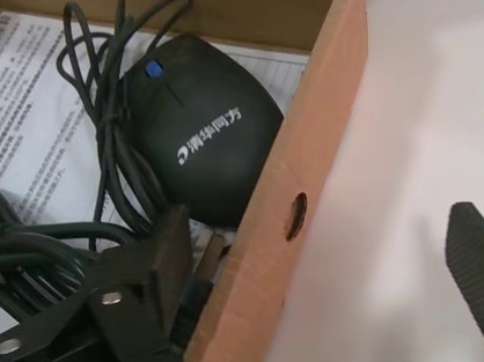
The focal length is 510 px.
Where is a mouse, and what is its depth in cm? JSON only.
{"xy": [209, 138], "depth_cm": 19.6}
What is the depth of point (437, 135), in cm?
22.1
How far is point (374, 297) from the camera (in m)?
0.206
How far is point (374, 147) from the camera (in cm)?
22.7
